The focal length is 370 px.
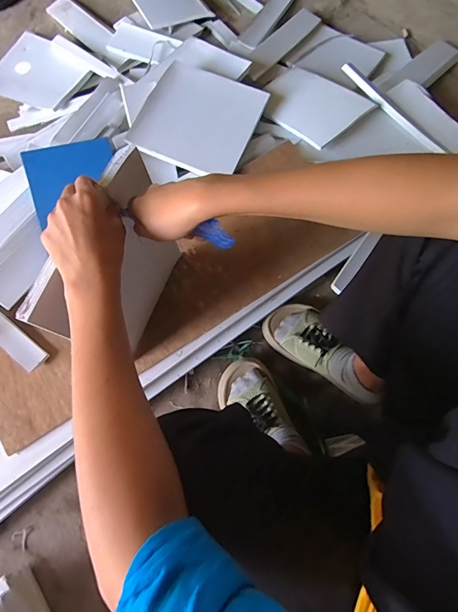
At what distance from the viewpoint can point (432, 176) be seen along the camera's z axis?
0.250 meters

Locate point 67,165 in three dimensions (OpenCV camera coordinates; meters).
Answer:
(-0.282, -0.244, 0.620)

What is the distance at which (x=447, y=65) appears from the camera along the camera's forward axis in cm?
86.2

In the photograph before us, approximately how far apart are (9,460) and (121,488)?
475 mm

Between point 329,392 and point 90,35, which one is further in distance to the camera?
point 90,35

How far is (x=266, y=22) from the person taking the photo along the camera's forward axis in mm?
889

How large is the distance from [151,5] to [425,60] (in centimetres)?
65.8

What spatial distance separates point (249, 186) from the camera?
29.3cm

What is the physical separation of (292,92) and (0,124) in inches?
25.71

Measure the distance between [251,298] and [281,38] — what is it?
67.1cm

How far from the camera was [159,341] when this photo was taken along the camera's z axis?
1.992 feet

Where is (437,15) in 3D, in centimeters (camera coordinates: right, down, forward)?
(52.9, -74.0, 92.1)

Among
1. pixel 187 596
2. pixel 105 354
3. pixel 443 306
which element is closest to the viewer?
pixel 187 596

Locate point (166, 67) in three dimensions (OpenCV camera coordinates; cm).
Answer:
(-12.6, -47.8, 71.1)

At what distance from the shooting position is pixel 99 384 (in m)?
0.259

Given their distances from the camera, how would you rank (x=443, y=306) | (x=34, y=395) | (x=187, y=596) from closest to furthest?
(x=187, y=596)
(x=443, y=306)
(x=34, y=395)

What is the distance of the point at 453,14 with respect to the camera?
922mm

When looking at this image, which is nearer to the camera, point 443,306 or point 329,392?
point 443,306

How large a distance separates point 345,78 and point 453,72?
1.093ft

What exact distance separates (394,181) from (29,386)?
596 millimetres

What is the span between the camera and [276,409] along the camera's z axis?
23.76 inches

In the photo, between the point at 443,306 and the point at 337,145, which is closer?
the point at 443,306

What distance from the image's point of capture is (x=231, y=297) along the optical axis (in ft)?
2.093
